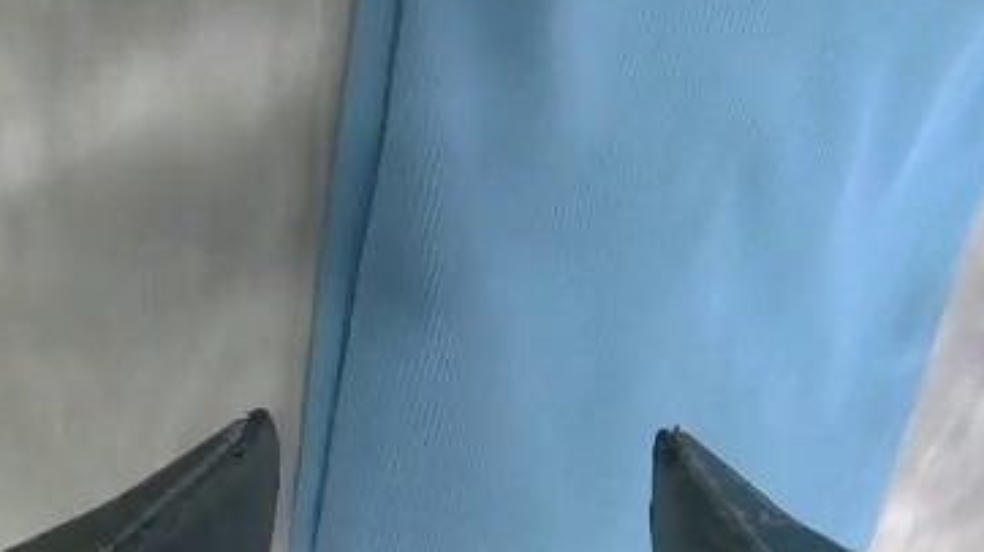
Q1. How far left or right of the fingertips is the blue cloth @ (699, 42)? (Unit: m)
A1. right: 0.049 m

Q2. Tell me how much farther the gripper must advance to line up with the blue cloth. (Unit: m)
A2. roughly 0.125 m

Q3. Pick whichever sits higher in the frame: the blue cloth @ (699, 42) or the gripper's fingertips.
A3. the blue cloth @ (699, 42)

